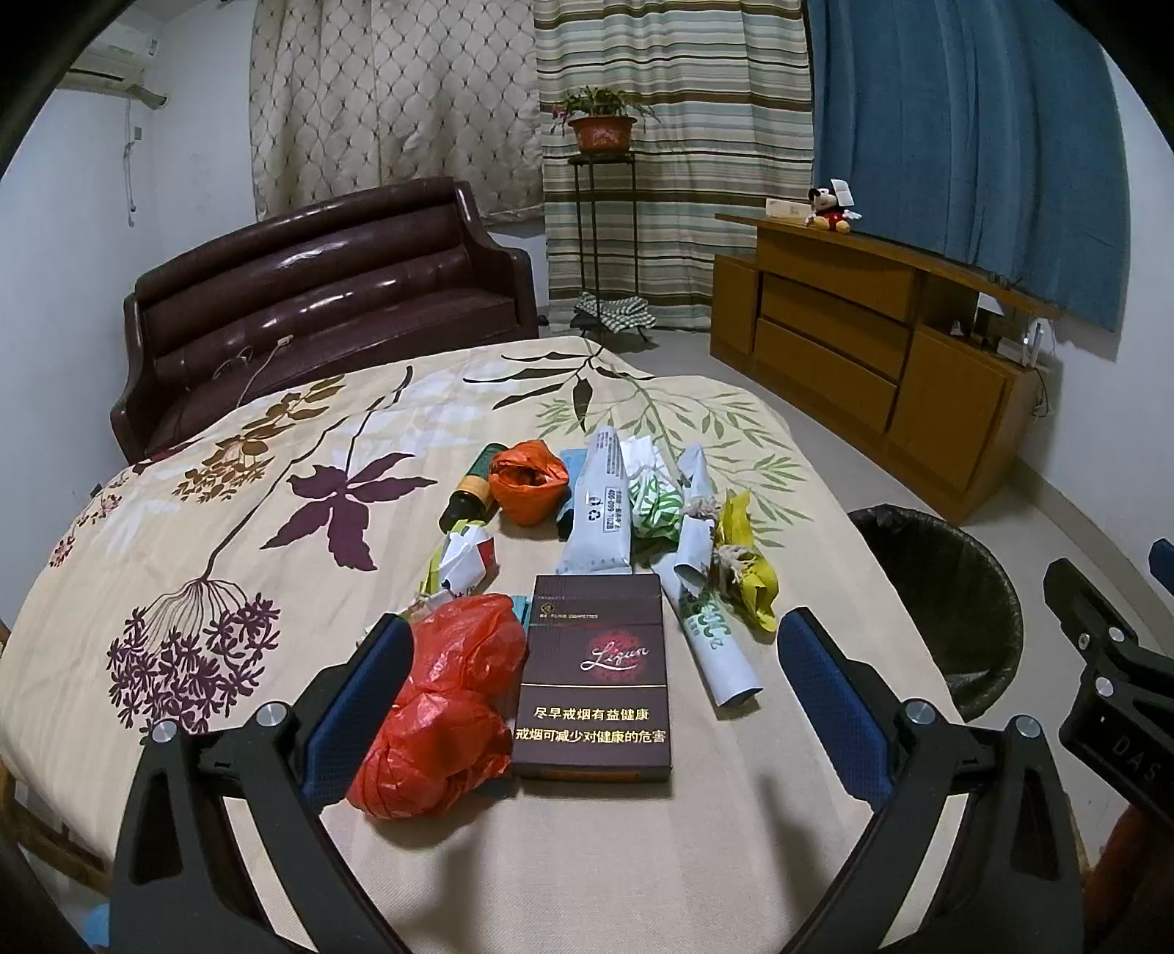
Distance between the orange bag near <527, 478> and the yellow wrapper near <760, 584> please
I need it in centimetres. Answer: 13.4 centimetres.
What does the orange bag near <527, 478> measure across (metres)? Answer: 0.042 metres.
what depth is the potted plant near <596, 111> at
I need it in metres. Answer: 1.402 metres.
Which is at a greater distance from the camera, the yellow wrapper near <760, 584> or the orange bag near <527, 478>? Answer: The orange bag.
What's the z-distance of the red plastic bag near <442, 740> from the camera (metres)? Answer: 0.119 metres.
